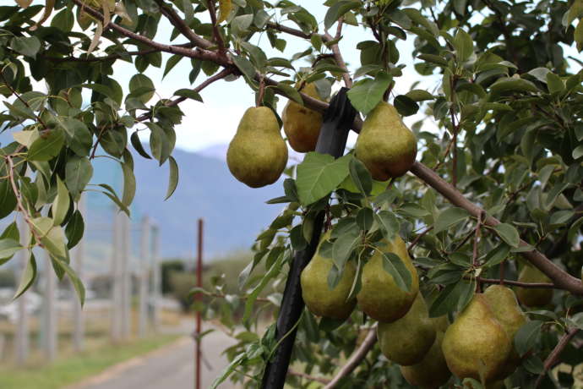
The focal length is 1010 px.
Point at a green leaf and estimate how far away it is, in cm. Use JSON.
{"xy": [319, 176], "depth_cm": 107.2}
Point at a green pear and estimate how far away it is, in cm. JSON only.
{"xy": [506, 320], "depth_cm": 117.9}
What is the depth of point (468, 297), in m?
1.132
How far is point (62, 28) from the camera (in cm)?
125.4
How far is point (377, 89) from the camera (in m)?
1.102
